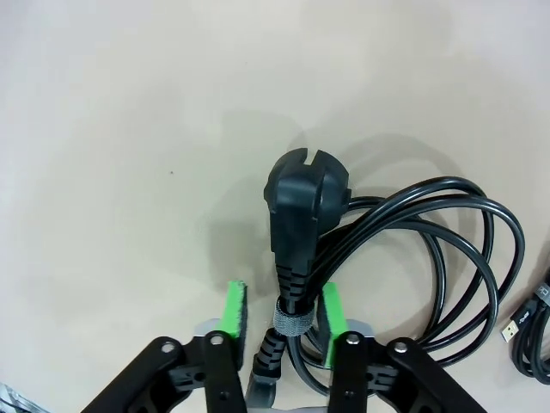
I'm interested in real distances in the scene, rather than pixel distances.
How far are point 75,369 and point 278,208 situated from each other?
8.51 inches

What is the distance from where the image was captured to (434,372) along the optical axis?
7.9cm

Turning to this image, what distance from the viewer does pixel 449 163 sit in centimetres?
14.6

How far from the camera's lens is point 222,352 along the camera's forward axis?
96 mm

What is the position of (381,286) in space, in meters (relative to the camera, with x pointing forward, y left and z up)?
(0.163, -0.059, -0.040)

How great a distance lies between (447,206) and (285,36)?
10.9 cm

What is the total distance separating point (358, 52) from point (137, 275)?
168 mm

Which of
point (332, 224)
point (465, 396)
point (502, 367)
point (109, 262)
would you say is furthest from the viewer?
point (502, 367)

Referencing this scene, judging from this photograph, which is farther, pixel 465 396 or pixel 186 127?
pixel 186 127

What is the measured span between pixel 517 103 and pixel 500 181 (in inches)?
1.95

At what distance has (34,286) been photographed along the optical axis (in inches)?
6.61

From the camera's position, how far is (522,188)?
0.487 ft

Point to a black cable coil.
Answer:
[412, 249]

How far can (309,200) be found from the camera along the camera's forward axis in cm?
10.5

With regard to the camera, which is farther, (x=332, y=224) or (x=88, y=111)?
(x=88, y=111)

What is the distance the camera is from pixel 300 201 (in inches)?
4.16

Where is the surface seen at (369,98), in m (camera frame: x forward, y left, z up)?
(0.139, -0.045, 0.056)

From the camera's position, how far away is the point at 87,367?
185 millimetres

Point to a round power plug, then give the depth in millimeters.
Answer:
(305, 194), 105 millimeters
